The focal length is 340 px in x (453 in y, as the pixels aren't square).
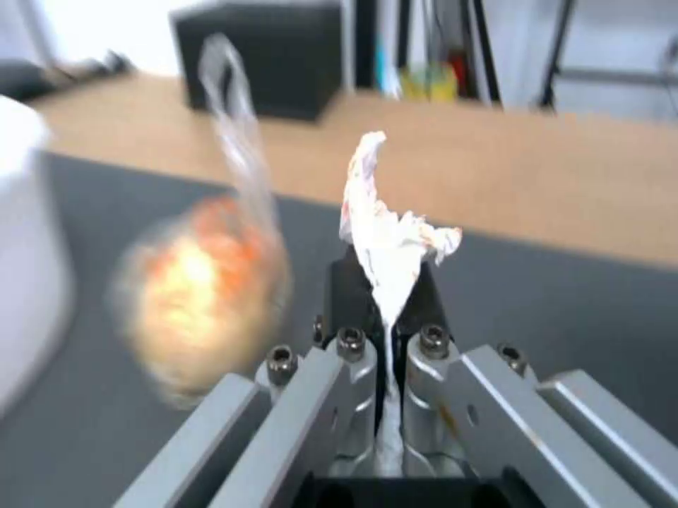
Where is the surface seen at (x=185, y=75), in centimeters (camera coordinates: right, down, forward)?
(-21.2, -18.5, 46.6)

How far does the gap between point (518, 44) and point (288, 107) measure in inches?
95.36

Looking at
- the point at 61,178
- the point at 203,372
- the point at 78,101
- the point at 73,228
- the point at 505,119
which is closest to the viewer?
the point at 203,372

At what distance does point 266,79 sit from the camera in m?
0.433

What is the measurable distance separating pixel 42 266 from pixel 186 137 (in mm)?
253

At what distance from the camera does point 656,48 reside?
6.727ft

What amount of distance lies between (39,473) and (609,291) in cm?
34.8

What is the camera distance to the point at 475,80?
230.9 cm

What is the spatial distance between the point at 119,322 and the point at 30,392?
2.04 inches

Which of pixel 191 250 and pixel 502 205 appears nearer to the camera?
pixel 191 250

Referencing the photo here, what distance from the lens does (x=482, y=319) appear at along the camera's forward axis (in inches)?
8.74

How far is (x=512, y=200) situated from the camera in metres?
0.313

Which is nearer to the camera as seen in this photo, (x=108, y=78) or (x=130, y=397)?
(x=130, y=397)

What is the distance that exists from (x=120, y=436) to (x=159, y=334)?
50 mm

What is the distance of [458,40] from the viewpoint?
2293mm

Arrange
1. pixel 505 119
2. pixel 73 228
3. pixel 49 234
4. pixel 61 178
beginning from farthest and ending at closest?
pixel 505 119
pixel 61 178
pixel 73 228
pixel 49 234

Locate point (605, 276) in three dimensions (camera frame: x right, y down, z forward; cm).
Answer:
(19.1, 1.2, 24.4)

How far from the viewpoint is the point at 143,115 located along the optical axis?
19.18 inches

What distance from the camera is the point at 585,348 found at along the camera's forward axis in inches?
8.07

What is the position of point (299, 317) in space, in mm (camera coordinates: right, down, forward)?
(-27, 31, 228)

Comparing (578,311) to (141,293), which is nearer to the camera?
(141,293)

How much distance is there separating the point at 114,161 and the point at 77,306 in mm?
203

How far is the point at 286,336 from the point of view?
0.714 feet
